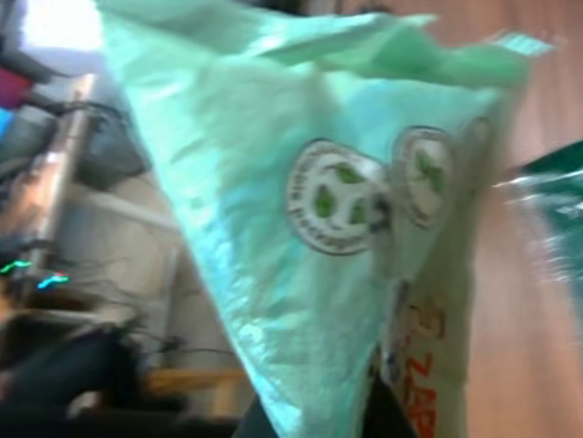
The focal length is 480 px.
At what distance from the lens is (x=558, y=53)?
0.301m

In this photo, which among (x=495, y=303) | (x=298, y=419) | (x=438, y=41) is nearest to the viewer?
(x=298, y=419)

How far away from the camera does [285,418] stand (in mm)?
62

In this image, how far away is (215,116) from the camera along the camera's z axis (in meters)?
0.066

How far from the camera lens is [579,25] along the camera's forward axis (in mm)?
294

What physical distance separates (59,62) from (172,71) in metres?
0.407

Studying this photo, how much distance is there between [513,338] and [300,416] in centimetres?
24.7

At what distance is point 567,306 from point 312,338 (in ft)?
0.789

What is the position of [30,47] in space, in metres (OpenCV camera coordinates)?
(-0.221, -0.145, 0.419)

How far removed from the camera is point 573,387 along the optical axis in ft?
0.770

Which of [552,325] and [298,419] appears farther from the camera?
[552,325]

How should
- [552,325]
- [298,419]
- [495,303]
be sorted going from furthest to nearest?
1. [495,303]
2. [552,325]
3. [298,419]

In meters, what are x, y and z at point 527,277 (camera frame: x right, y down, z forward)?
(0.140, 0.034, 0.272)

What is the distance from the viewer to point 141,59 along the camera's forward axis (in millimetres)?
68

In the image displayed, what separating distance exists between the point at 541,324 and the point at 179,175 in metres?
0.256

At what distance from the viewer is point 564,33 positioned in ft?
0.988

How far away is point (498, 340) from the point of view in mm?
275

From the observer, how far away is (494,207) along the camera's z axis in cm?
30.6

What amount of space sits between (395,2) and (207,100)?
460 mm

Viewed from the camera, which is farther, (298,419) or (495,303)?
(495,303)

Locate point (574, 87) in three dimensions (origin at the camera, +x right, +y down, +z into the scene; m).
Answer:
(0.178, -0.083, 0.284)

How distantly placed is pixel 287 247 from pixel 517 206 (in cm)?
27.0

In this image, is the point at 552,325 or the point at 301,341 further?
the point at 552,325
